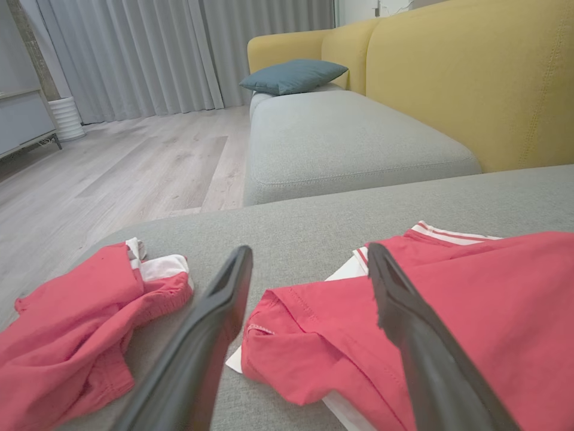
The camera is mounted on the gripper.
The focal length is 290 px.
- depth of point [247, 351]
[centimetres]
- 20.6 centimetres.
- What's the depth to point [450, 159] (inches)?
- 25.5 inches.
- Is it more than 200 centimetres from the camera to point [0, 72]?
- Yes.
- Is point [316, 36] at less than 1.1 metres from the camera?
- No.
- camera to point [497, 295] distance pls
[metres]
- 0.193 metres.
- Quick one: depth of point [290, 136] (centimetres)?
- 82.1 centimetres.
